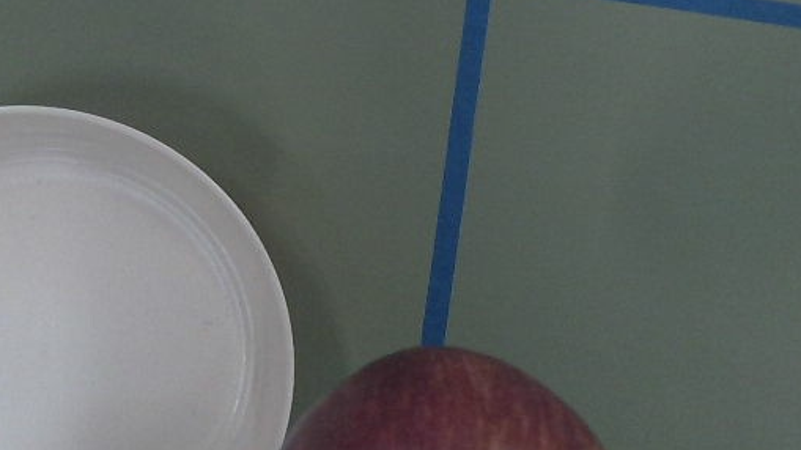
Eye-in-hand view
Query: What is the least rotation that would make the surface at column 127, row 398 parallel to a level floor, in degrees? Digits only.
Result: 1
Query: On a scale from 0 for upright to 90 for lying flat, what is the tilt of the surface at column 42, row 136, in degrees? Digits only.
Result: 45
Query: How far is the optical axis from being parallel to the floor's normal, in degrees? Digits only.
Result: 9
